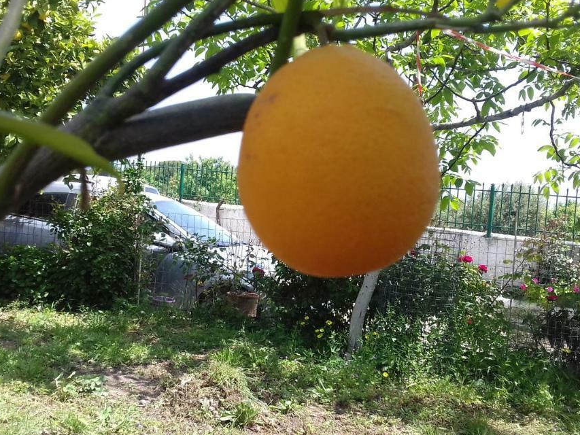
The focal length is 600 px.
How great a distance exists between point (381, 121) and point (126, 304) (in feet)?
22.1

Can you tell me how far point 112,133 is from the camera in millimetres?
388

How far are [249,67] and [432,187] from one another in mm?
4582

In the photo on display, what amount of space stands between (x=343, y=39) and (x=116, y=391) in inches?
181

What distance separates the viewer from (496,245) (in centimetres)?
762

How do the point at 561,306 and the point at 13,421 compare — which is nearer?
the point at 13,421

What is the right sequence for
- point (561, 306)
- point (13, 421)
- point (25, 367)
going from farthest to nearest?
point (561, 306), point (25, 367), point (13, 421)

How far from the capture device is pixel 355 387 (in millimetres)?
4892

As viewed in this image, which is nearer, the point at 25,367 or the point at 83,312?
the point at 25,367

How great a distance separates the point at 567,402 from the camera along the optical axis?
195 inches

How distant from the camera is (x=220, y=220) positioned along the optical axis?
9261mm

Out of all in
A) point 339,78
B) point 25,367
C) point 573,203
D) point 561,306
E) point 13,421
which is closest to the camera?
point 339,78

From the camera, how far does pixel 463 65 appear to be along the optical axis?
5287 millimetres

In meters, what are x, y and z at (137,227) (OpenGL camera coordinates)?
(-1.86, -0.12, -7.24)

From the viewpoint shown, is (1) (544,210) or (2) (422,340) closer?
(2) (422,340)

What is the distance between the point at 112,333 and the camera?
19.2ft

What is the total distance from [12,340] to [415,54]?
4433mm

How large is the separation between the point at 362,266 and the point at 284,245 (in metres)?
0.06

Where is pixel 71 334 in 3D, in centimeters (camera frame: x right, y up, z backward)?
(-207, -110, -565)

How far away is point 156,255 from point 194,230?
0.77 metres

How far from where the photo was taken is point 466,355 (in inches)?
210

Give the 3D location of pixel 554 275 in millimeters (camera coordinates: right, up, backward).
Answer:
(2587, -568, -5989)

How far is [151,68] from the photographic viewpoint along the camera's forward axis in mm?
373
